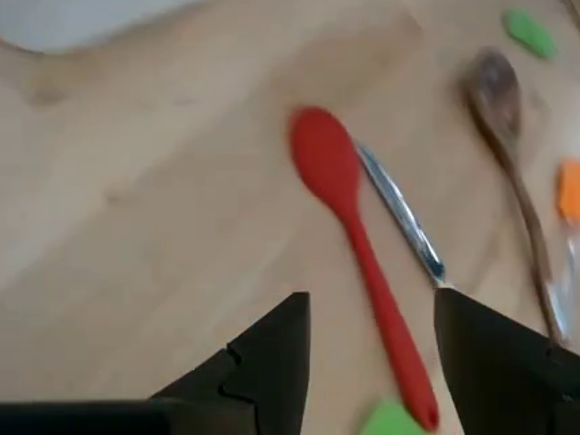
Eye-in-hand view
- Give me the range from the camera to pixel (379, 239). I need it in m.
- 0.257 m
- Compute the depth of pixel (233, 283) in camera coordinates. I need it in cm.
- 20.9 cm
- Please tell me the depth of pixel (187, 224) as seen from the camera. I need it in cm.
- 20.7 cm
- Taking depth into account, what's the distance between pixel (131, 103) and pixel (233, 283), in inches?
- 3.8 in
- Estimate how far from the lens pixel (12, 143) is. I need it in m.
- 0.184 m
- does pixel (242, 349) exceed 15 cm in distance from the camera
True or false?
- false
